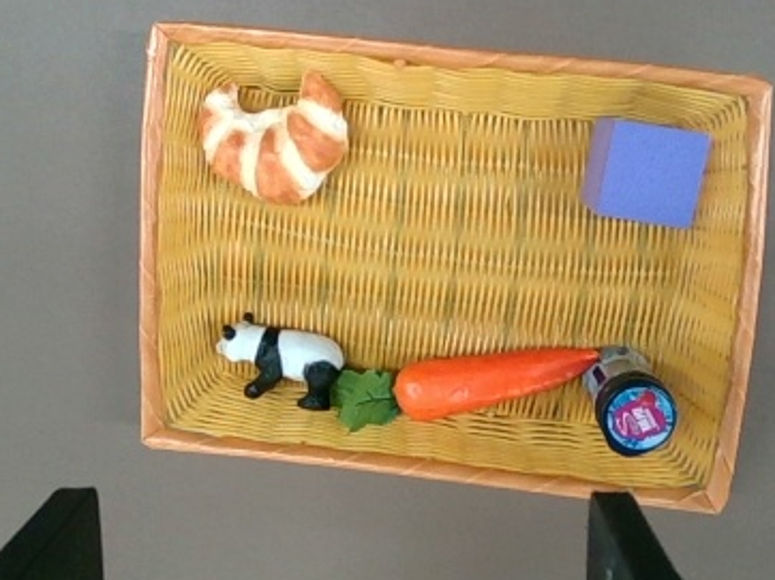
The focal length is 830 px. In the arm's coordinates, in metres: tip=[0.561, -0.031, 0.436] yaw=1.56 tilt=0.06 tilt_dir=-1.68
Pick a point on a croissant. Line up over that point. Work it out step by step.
Croissant: pixel (277, 153)
Spot straight below the gripper: (421, 264)
Offset right in the picture ~ -0.091 m
Offset up in the picture ~ 0.082 m
Picture right, in the arm's axes = (cos(yaw), sin(yaw)) = (cos(1.56), sin(1.56)) = (0.011, 1.000)
Picture up, in the arm's axes = (-sin(yaw), cos(yaw)) = (-1.000, 0.011)
Move = offset right * picture right + offset up * picture up = -0.091 * (0.011, 1.000) + 0.082 * (-1.000, 0.011) = (-0.083, -0.090) m
Goal = tip + move = (0.561, -0.031) + (-0.083, -0.090) = (0.478, -0.121) m
Length of the move = sqrt((-0.083)**2 + (-0.090)**2) = 0.122 m
Already lined up (within 0.02 m)? 0.122 >= 0.02, so no
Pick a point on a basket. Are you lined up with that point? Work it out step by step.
Basket: pixel (448, 240)
Spot straight below the gripper: (421, 264)
Offset right in the picture ~ 0.020 m
Offset up in the picture ~ 0.017 m
Picture right, in the arm's axes = (cos(yaw), sin(yaw)) = (cos(1.56), sin(1.56)) = (0.011, 1.000)
Picture up, in the arm's axes = (-sin(yaw), cos(yaw)) = (-1.000, 0.011)
Move = offset right * picture right + offset up * picture up = 0.020 * (0.011, 1.000) + 0.017 * (-1.000, 0.011) = (-0.017, 0.020) m
Goal = tip + move = (0.561, -0.031) + (-0.017, 0.020) = (0.544, -0.011) m
Length of the move = sqrt((-0.017)**2 + 0.020**2) = 0.026 m
Lined up (within 0.02 m)? 0.026 >= 0.02, so no
